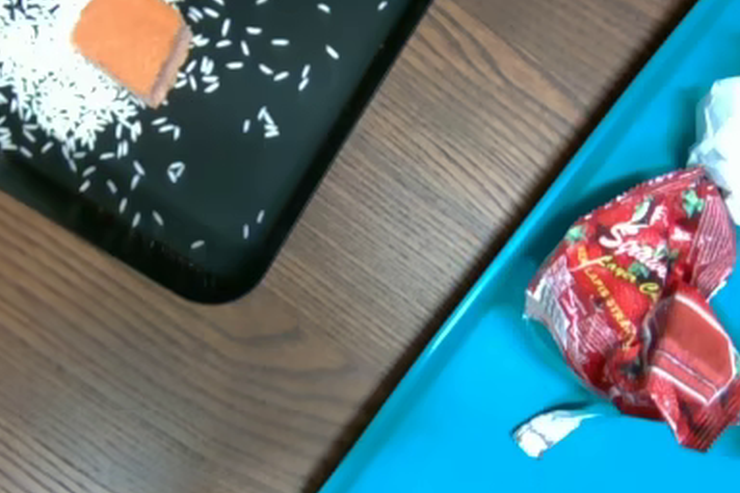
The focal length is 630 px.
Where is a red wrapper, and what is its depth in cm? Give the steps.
Location: (629, 278)
Endpoints: (586, 380), (733, 261)
Size in pixels = sqrt((733 - 586)^2 + (380 - 261)^2) = 189 px
Actual size ≈ 8.4 cm
Distance = focal length * actual size / size in pixels = 630 * 8.4 / 189 = 28.0 cm
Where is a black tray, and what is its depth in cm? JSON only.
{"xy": [201, 241], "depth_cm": 28.8}
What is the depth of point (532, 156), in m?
0.290
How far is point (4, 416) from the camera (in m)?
0.299
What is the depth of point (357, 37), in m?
0.278
